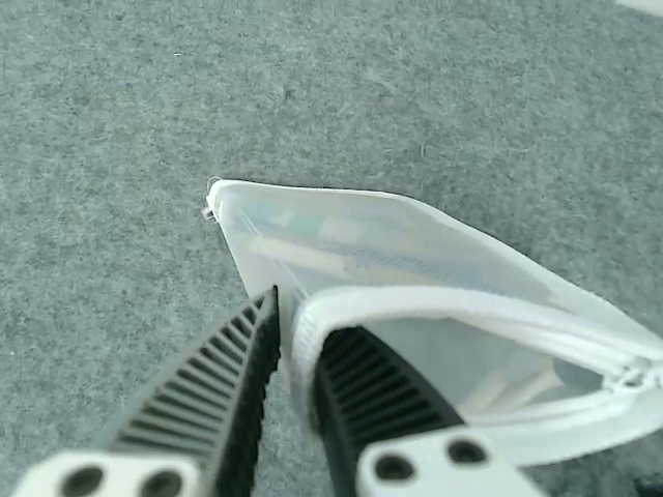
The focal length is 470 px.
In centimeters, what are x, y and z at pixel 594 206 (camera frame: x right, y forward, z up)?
(20.3, 36.1, 3.5)

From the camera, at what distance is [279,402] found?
28.5cm

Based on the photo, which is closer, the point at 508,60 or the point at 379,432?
the point at 379,432

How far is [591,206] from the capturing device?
1.182 ft

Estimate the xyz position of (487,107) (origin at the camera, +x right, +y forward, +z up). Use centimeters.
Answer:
(12.6, 37.5, 11.6)

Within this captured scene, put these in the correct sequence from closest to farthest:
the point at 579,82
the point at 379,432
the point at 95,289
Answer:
1. the point at 379,432
2. the point at 95,289
3. the point at 579,82

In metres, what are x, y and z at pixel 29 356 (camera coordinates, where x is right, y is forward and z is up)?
(-0.179, 0.278, -0.062)

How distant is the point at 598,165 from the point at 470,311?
31.1cm

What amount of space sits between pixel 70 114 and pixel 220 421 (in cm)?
31.6

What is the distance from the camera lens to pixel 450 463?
0.073 metres

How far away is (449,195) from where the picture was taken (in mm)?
347

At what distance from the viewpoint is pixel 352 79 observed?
1.205 ft

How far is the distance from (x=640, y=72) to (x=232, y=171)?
35.6 cm

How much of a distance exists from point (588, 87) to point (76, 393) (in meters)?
0.443

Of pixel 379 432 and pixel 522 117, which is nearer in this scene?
pixel 379 432

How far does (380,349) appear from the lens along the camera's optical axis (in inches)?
4.21

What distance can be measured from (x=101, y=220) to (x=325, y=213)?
148mm

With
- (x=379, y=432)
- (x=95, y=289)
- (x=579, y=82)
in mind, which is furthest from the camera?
(x=579, y=82)

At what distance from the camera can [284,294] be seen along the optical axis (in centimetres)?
13.8

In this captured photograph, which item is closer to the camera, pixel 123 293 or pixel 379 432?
pixel 379 432

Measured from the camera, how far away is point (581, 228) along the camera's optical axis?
35.4 centimetres

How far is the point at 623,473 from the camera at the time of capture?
0.992ft

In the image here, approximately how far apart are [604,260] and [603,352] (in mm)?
250
